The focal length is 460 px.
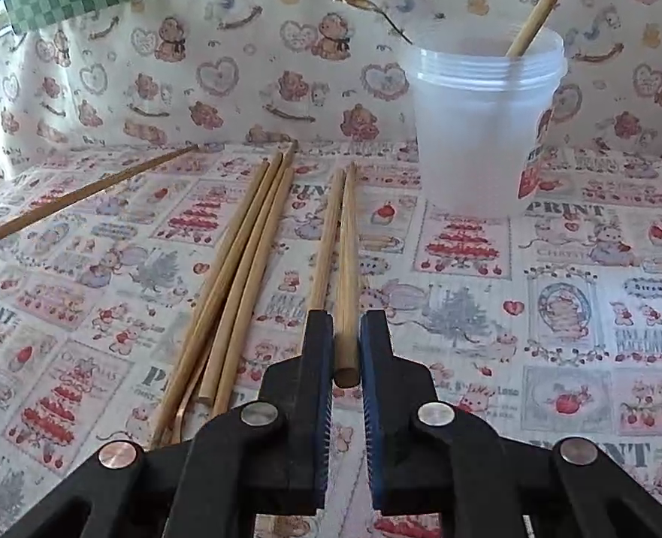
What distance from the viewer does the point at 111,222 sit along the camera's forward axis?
0.318 meters

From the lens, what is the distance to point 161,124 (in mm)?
381

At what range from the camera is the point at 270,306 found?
23.9 cm

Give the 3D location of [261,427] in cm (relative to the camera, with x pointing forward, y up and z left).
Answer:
(8.0, -2.9, 1.3)

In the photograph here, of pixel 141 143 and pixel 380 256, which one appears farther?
pixel 141 143

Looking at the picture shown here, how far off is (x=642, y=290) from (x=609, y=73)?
0.537ft

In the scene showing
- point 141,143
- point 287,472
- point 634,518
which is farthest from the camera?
point 141,143

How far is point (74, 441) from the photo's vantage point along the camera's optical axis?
0.185m

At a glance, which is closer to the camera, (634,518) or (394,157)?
(634,518)

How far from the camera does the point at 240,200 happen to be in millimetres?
319

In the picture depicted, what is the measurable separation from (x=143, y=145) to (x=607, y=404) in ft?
1.379

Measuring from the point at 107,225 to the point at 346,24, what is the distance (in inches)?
9.02

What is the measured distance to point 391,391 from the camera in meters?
0.092

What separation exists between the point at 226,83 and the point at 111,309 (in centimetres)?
19.7

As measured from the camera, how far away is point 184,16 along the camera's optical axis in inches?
12.07

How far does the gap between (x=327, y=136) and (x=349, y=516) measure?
0.287m

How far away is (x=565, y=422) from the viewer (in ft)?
0.544

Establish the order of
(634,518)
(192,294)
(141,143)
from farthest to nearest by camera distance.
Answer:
(141,143) > (192,294) > (634,518)

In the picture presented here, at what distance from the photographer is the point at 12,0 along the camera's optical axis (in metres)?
0.294

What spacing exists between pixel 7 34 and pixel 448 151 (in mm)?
465

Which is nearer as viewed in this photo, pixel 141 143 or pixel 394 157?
pixel 394 157

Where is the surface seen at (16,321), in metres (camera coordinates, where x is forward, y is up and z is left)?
(0.248, -0.041, 0.204)

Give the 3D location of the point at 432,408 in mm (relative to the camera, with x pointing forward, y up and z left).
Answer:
(84, -27, -19)
